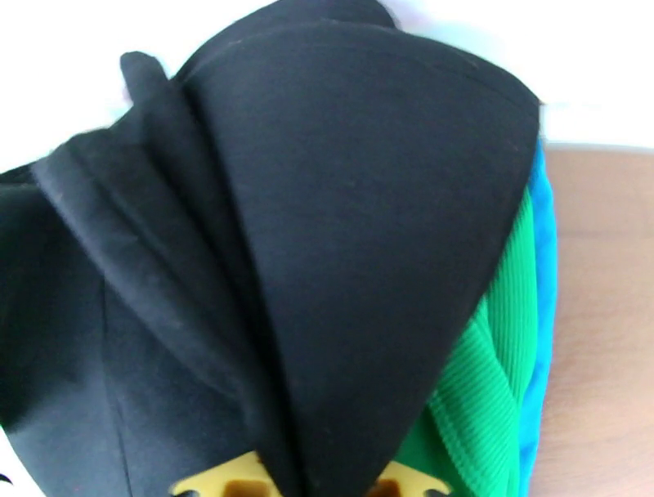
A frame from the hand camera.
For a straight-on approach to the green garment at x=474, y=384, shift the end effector 45 mm right and 12 mm up.
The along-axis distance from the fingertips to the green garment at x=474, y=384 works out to 9 mm.
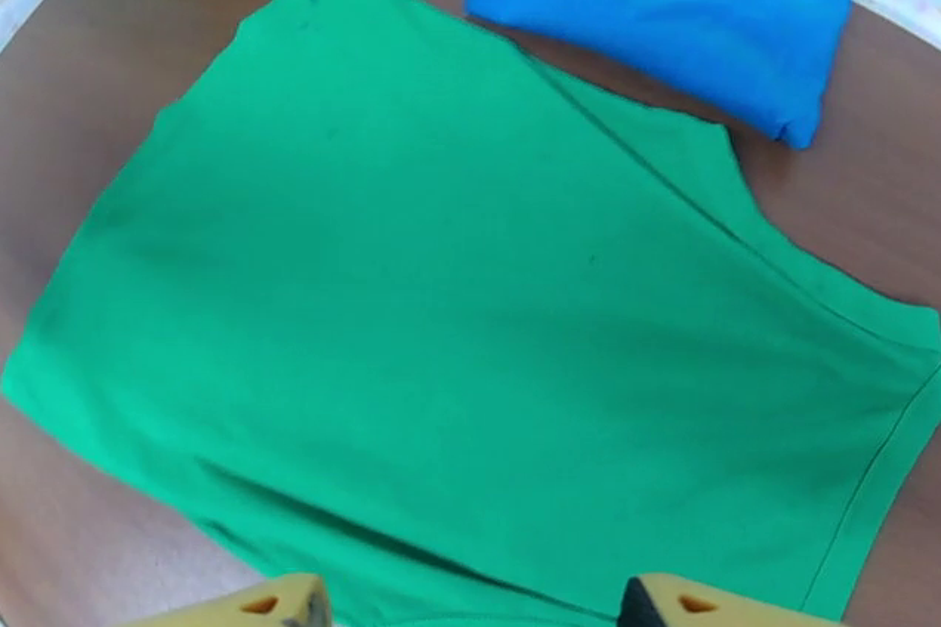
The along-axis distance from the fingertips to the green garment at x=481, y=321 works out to 208 mm.
